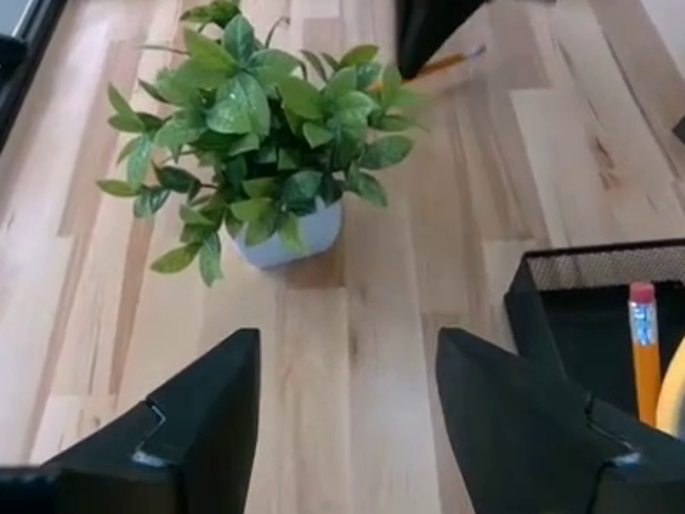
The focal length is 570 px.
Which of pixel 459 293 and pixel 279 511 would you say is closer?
pixel 279 511

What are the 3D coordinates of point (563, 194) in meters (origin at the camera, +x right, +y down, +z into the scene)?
(0.149, -0.042, 0.391)

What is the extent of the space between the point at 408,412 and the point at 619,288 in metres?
0.150

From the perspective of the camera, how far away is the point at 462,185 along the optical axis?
1.308 ft

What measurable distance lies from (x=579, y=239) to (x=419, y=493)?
0.629ft

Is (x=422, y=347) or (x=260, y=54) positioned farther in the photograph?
(x=422, y=347)

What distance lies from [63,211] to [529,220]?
326 millimetres

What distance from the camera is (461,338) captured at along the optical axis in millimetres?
102

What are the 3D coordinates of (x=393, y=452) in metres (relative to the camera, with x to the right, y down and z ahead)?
(0.026, 0.103, 0.299)

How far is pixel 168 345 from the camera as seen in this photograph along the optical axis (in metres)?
0.337

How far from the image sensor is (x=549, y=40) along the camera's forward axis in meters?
0.483

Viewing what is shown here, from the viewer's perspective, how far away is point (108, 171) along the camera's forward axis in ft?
1.374

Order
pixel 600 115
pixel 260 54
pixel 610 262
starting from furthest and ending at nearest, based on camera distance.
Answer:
1. pixel 600 115
2. pixel 610 262
3. pixel 260 54

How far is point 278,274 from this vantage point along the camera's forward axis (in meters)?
0.362

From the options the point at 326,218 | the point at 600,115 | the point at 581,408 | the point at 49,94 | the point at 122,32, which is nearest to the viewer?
the point at 581,408

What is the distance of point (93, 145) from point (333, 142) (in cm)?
25.8

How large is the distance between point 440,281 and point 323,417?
11.2 cm

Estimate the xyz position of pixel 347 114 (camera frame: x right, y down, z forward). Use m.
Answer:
(0.002, -0.063, 0.252)

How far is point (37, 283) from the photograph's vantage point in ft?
1.198

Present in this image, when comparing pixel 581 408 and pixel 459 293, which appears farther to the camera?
pixel 459 293

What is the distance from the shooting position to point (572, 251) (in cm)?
31.0

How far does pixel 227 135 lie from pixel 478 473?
0.195m

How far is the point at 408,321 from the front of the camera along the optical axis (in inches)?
13.44
